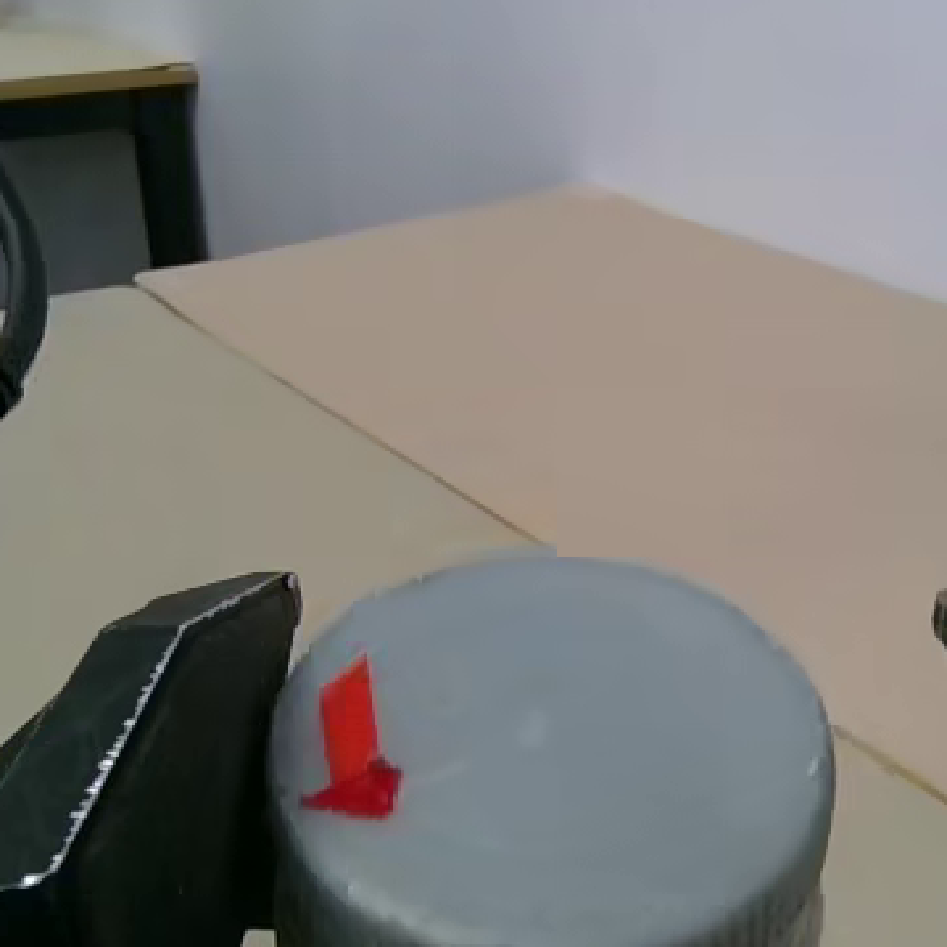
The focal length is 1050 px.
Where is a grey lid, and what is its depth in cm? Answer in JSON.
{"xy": [600, 845], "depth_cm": 6.9}
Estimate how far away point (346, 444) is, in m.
0.477
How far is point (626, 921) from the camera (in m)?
0.065
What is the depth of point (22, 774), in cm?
6.1
